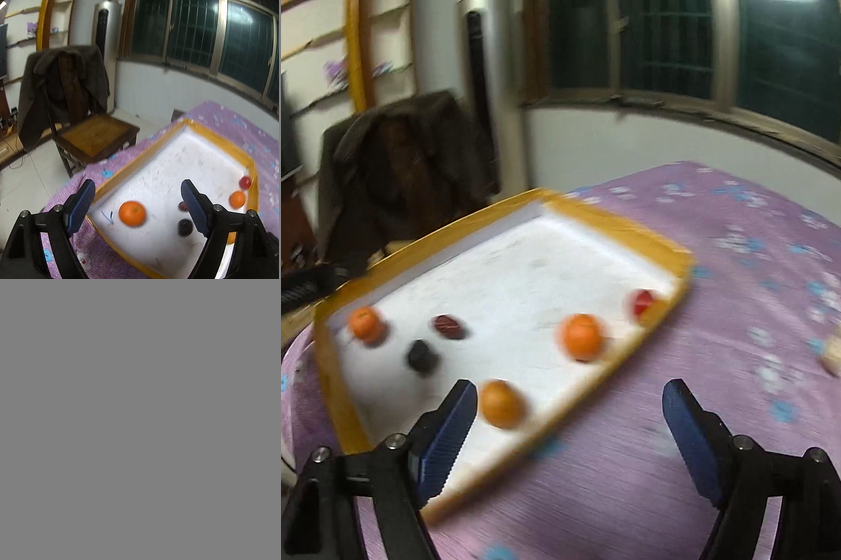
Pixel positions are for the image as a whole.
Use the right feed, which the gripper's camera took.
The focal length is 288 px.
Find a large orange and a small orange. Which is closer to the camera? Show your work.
Large orange: pixel (366, 324), depth ~ 20.9 cm
Small orange: pixel (501, 403), depth ~ 16.7 cm
Depths: 16.7 < 20.9
Closer to the camera: small orange
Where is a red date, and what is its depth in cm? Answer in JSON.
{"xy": [447, 325], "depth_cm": 22.6}
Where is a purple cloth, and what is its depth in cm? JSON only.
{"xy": [735, 300], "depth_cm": 26.6}
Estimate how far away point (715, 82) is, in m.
0.93
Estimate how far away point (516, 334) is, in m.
0.24
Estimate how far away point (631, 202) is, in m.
0.43
